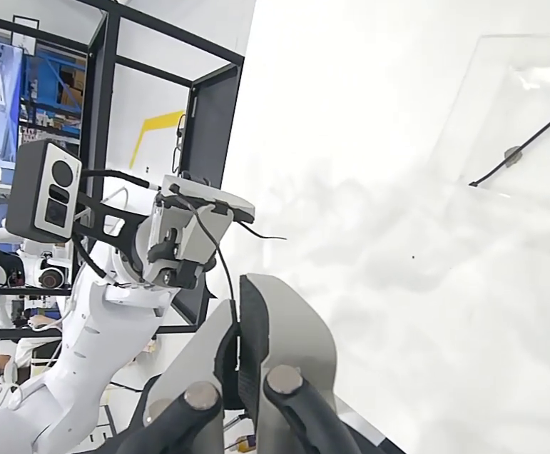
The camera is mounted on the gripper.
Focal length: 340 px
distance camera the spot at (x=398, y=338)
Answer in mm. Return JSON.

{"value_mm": 298}

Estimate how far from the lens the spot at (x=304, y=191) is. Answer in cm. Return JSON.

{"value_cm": 42.8}

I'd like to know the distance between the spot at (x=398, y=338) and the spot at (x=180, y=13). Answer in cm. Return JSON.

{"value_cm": 335.6}

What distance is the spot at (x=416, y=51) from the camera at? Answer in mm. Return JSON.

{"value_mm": 328}

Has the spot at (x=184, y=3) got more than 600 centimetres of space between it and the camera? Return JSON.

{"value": false}

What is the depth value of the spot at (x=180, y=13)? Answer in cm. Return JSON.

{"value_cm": 295.6}

